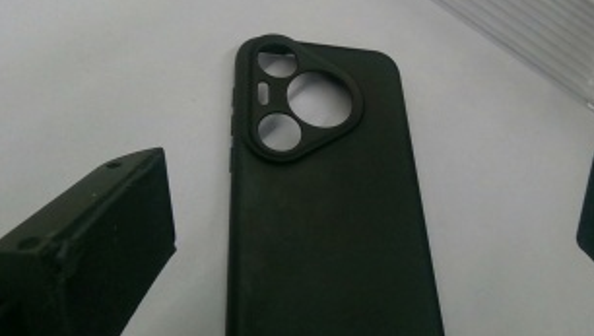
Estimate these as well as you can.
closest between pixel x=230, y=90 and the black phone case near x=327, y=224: The black phone case near x=327, y=224
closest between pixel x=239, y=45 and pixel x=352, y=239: Pixel x=352, y=239
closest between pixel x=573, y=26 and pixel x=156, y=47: Pixel x=156, y=47
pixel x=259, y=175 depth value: 164mm
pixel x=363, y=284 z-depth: 153mm
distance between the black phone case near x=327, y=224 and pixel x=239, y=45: 96mm
